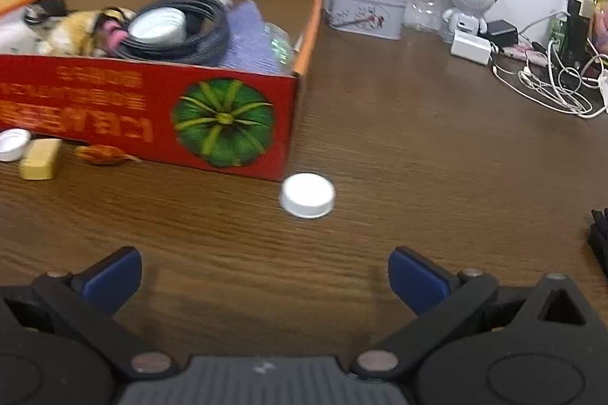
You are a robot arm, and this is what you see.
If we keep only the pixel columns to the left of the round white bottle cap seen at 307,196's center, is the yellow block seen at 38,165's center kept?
yes

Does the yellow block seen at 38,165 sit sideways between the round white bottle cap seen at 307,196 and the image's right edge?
no

